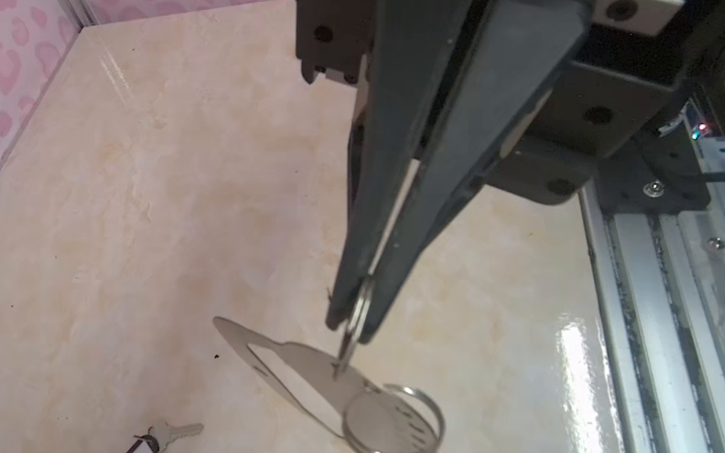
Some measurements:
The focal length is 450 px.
Which has the lower depth value, pixel (478, 415) or the bench @ (99, 247)? pixel (478, 415)
Estimate depth: pixel (375, 144). Answer in millimetres. Digits only. 109
What's the camera depth reading for pixel (191, 112) (millimetres)? Digits only. 567
So which is further, pixel (117, 201) or pixel (107, 92)? pixel (107, 92)
Check whether pixel (95, 15) lies at a greater depth than pixel (166, 81). Reply YES or NO. YES
What is the distance between pixel (117, 201) and the bench @ (99, 247), measured point to point (millimetres)? Digits only. 62
